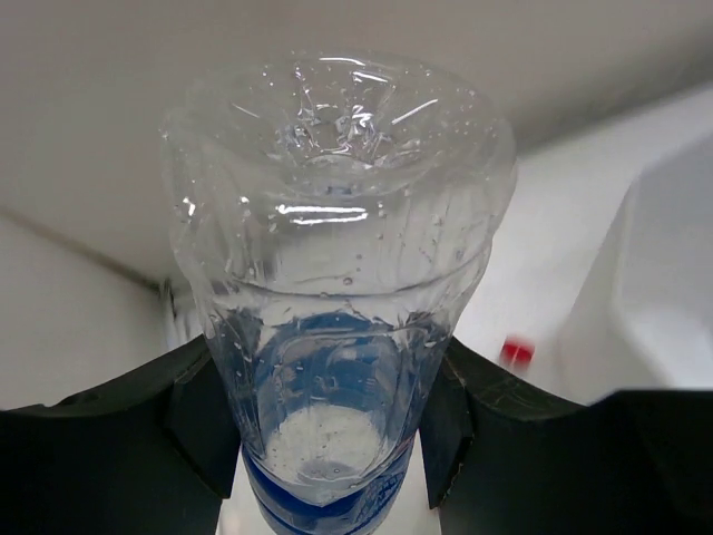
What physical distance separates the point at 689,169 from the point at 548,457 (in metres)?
0.321

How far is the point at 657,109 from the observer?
58.1 centimetres

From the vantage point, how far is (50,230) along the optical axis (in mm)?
475

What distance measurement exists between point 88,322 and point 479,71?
53.2cm

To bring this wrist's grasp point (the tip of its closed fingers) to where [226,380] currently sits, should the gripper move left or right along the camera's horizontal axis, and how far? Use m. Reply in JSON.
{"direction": "left", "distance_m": 0.027}

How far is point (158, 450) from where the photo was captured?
0.249 feet

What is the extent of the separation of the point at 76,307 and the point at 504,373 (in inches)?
21.68

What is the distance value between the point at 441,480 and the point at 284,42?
1.179ft

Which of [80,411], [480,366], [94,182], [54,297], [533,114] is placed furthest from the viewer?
[533,114]

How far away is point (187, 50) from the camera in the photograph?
1.113 ft

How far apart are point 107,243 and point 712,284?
0.611m

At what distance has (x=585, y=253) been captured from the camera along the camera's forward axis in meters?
0.535

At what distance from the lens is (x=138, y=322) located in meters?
0.626

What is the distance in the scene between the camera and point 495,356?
1.690 feet

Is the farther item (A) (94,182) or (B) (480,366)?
(A) (94,182)

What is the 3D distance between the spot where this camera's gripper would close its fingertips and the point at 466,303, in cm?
40.5

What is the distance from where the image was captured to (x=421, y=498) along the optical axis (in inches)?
18.89

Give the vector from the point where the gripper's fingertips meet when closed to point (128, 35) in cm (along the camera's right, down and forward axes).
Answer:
(-15.5, -19.0, 16.6)

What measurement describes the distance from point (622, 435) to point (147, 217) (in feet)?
1.757

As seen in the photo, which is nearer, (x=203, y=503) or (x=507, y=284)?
(x=203, y=503)

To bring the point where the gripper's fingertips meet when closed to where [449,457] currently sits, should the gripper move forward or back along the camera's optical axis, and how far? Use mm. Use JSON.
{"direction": "back", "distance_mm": 60}

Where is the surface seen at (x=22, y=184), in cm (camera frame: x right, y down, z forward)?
(-30.7, -8.2, 40.8)

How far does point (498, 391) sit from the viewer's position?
79 millimetres

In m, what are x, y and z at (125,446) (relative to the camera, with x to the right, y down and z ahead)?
(-0.033, 0.026, 0.065)

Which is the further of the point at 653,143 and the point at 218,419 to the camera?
the point at 653,143

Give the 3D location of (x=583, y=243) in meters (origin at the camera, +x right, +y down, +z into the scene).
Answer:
(0.292, -0.035, 0.540)

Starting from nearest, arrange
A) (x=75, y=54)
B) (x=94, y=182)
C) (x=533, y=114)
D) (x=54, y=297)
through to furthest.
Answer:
(x=75, y=54), (x=94, y=182), (x=54, y=297), (x=533, y=114)
